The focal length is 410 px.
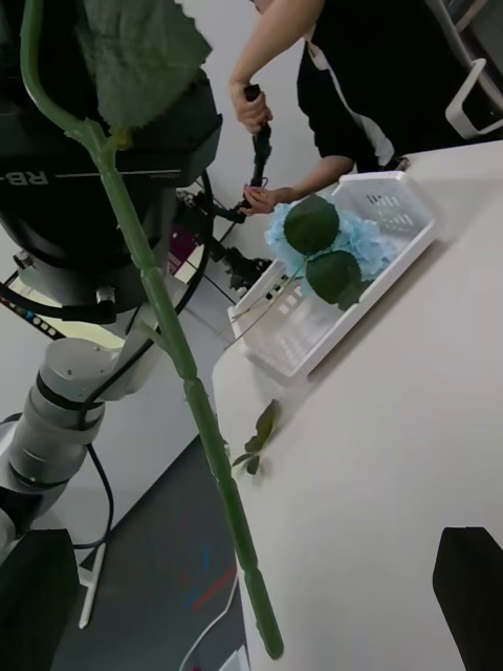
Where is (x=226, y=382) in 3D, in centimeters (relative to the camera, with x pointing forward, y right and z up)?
(98.0, -4.6, -10.7)

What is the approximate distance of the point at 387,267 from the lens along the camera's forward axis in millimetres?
632

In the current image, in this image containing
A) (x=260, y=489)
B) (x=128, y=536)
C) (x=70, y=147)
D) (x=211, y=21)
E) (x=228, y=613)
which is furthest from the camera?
(x=128, y=536)

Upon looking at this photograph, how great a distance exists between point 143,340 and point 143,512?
9.796 feet

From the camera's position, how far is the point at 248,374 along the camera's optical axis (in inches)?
35.58

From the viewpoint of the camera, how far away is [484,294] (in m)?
0.49

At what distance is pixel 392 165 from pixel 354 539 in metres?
0.86

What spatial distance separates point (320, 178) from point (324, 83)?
29.5 cm

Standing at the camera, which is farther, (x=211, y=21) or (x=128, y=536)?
(x=128, y=536)

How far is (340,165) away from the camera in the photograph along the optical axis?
144.6cm

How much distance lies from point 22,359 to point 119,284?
95.55 inches

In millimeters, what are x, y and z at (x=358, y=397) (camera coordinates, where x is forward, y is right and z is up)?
(559, 153, -83)

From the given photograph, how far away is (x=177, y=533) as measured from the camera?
2368 mm

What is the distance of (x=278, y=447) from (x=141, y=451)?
252.1 cm

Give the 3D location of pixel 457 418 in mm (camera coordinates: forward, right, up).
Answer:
(416, 215, -83)

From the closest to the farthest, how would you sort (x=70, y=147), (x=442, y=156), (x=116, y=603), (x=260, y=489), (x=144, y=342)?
(x=70, y=147)
(x=144, y=342)
(x=260, y=489)
(x=442, y=156)
(x=116, y=603)

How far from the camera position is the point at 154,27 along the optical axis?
0.12m

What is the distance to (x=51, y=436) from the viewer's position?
0.37 metres

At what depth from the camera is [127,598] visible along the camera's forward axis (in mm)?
2352

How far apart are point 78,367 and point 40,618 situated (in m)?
0.29

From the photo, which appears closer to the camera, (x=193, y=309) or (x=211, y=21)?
(x=211, y=21)

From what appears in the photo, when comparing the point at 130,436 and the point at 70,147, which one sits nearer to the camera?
the point at 70,147

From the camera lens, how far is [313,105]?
1420 millimetres
